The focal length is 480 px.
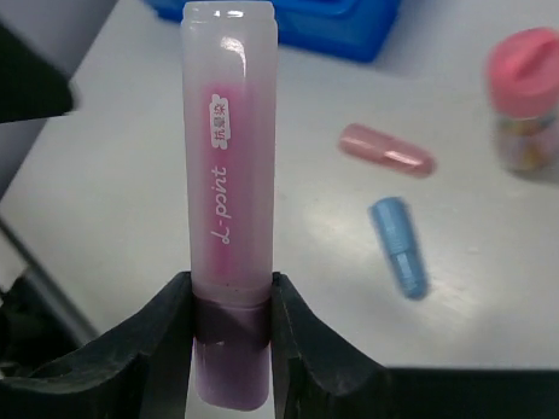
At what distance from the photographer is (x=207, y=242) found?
0.413 ft

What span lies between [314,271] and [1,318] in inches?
13.72

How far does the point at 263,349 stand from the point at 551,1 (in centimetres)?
40.4

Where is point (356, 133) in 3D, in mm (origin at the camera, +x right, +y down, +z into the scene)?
(69, -68, 435)

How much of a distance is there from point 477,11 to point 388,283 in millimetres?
251

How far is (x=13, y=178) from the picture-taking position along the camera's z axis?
2.419ft

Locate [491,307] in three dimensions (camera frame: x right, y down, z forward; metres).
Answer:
(0.155, 0.072, 0.351)

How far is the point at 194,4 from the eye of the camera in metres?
0.11

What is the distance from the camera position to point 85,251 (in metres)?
0.57

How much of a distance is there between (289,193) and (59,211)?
0.35 m

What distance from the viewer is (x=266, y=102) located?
0.12m

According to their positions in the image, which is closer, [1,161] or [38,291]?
[38,291]

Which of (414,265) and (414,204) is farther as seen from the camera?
(414,204)

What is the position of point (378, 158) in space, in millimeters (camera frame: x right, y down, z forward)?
(86, -44, 420)

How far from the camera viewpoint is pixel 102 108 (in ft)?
2.11

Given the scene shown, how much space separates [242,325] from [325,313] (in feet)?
0.94

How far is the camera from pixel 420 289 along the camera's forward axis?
370 millimetres

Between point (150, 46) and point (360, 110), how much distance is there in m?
0.33

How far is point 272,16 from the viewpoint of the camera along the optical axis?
0.366ft

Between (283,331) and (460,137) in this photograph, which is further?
(460,137)

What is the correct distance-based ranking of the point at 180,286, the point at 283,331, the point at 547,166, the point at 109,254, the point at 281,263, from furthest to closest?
the point at 109,254 > the point at 281,263 > the point at 547,166 > the point at 180,286 > the point at 283,331

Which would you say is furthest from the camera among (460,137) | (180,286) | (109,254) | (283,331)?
(109,254)

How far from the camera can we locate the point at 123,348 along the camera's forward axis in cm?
8.4
